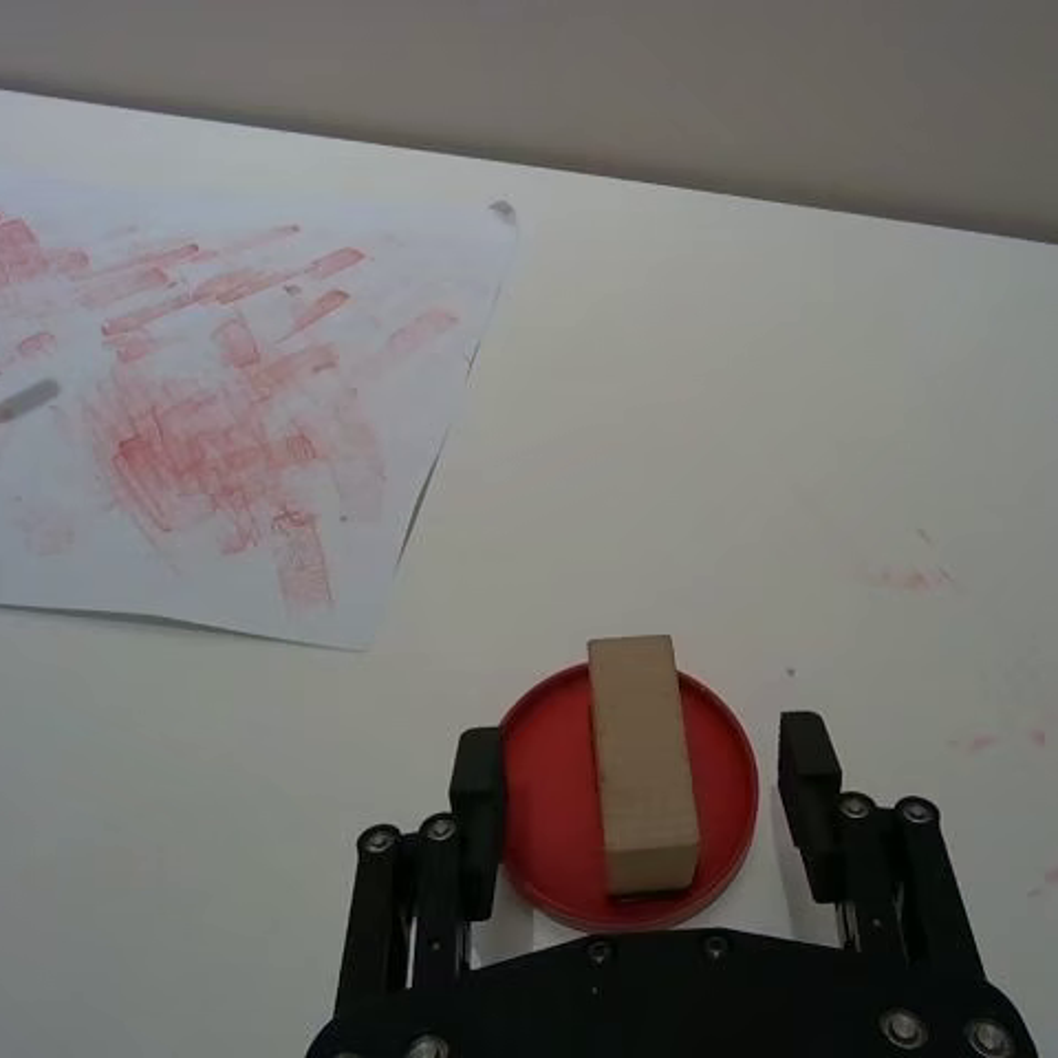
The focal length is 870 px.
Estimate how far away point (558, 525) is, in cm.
26.1
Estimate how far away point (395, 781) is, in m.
0.21
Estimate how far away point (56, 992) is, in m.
0.18
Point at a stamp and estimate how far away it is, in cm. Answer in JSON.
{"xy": [640, 728], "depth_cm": 17.1}
